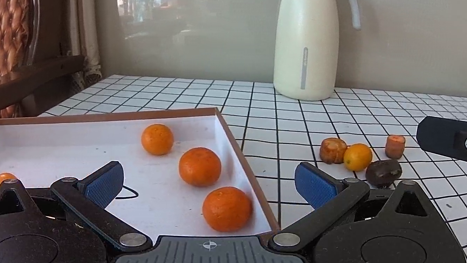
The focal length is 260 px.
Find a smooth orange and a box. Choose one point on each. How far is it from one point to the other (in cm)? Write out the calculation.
Smooth orange: pixel (199, 164), depth ≈ 24.4 cm
Box: pixel (41, 150), depth ≈ 30.2 cm
Offset in the image plane ≈ 22.1 cm
Depth offset = 30.2 − 24.4 = 5.8 cm
Total distance = √(offset in the image plane² + depth offset²) = √(22.1² + 5.8²) = 22.8 cm
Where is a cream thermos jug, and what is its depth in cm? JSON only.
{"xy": [306, 52], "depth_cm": 45.2}
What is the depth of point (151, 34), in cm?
65.8
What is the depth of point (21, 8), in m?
0.50
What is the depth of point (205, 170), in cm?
24.3
